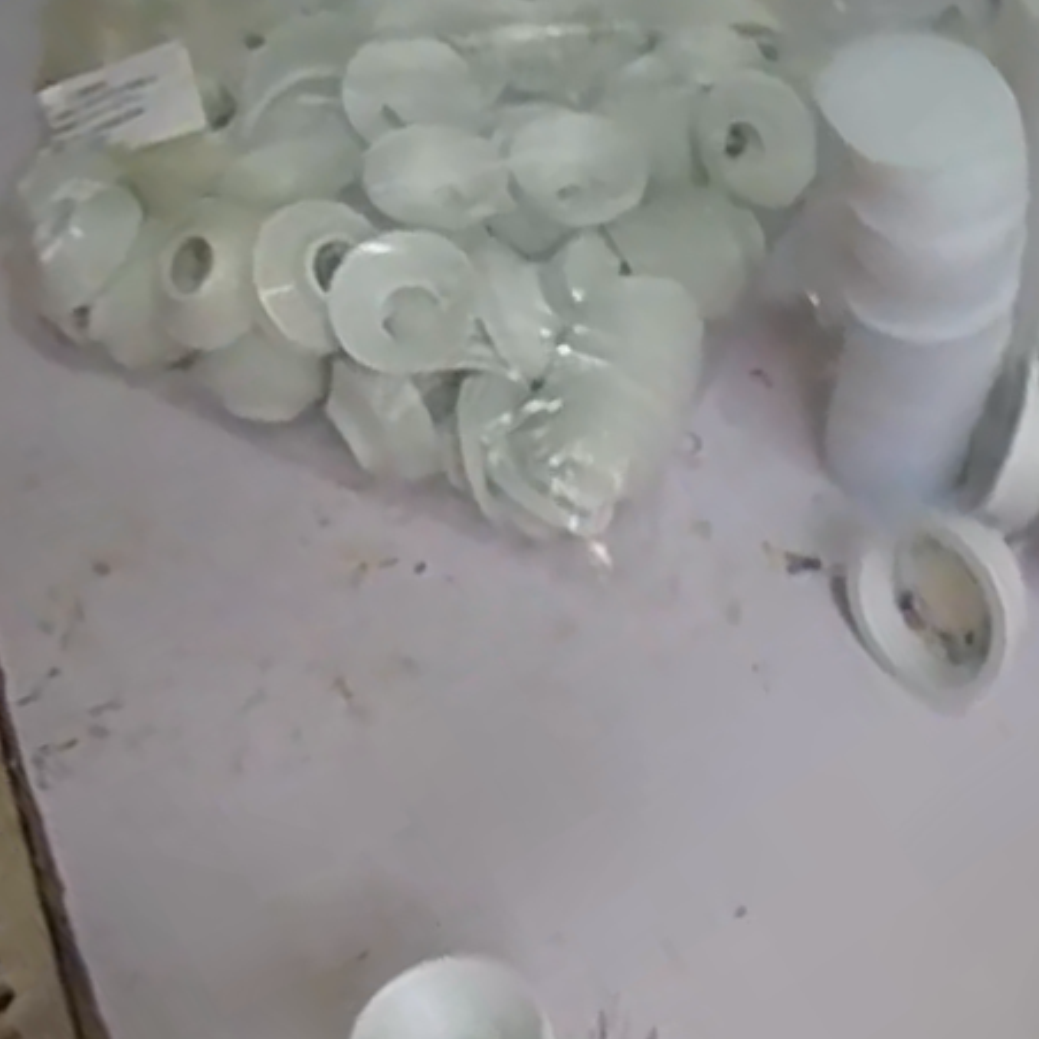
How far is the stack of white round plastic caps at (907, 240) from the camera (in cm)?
55.9
